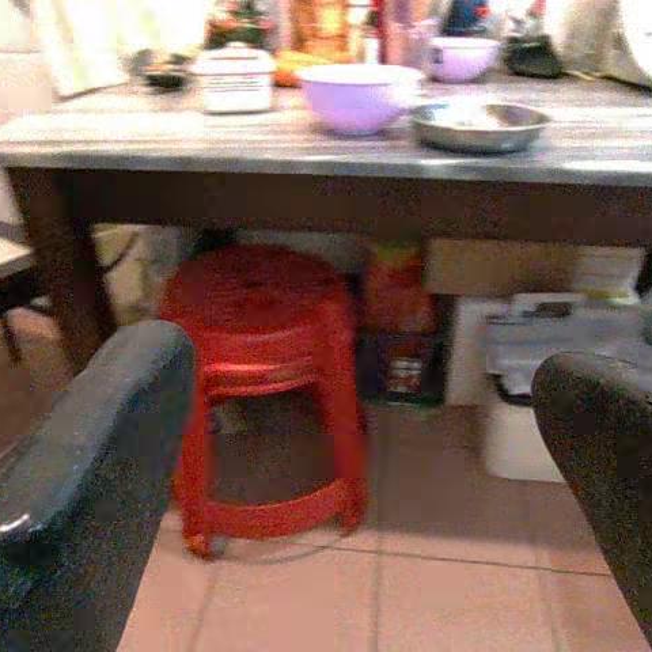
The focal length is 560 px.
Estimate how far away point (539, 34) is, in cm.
99.7
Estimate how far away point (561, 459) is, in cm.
9.7
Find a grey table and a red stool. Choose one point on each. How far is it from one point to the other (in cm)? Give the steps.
Grey table: at (309, 143), depth ≈ 60.8 cm
Red stool: at (264, 368), depth ≈ 78.0 cm
Difference across the image ≈ 27.1 cm
Depth difference = 78.0 - 60.8 = 17.2 cm
Straight-line distance = √(difference across the image² + depth difference²) = √(27.1² + 17.2²) = 32.1 cm
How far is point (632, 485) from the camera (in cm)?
7.6
